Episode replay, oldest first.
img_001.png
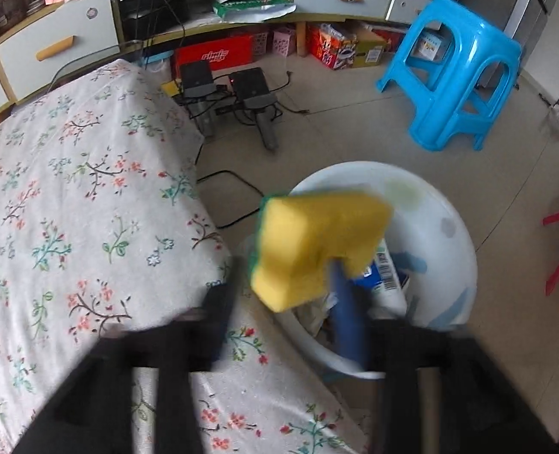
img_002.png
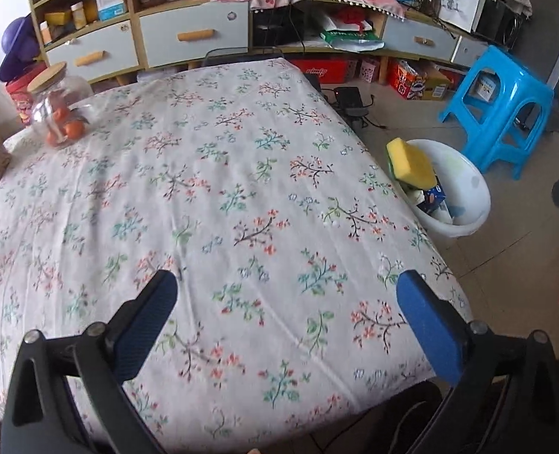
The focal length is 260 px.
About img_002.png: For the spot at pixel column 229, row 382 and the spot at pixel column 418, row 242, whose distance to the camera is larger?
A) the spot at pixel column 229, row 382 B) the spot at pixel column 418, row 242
B)
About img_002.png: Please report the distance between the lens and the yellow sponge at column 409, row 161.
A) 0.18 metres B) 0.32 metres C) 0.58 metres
B)
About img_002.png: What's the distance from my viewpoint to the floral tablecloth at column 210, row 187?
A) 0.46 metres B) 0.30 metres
B)
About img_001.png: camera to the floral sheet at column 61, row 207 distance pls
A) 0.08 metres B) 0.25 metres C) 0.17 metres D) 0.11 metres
C)
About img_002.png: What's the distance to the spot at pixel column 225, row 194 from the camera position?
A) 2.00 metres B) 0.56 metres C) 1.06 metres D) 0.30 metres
D)
